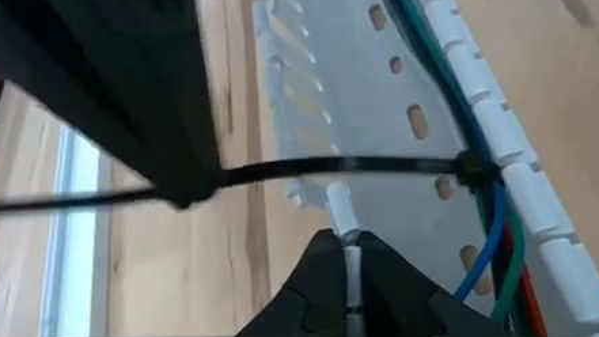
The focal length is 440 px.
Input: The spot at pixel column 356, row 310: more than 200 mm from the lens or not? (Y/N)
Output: N
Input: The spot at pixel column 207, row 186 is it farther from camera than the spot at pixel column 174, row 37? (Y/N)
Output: Y
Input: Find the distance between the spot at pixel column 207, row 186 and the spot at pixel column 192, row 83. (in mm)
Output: The spot at pixel column 192, row 83 lies at a distance from the spot at pixel column 207, row 186 of about 27 mm.
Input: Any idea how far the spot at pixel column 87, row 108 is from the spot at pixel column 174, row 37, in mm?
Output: Going straight from the spot at pixel column 87, row 108 to the spot at pixel column 174, row 37 covers 22 mm.
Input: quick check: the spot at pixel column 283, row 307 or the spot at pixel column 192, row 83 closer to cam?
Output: Comparing the spot at pixel column 283, row 307 with the spot at pixel column 192, row 83, the nearer to the camera is the spot at pixel column 283, row 307.
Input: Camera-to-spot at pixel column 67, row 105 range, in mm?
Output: The spot at pixel column 67, row 105 appears at a camera distance of 84 mm.
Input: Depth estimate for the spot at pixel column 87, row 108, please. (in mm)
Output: Along the camera's viewing axis, the spot at pixel column 87, row 108 is 85 mm out.
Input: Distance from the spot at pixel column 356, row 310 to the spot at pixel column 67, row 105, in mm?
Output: The spot at pixel column 67, row 105 and the spot at pixel column 356, row 310 sit about 69 mm from each other.
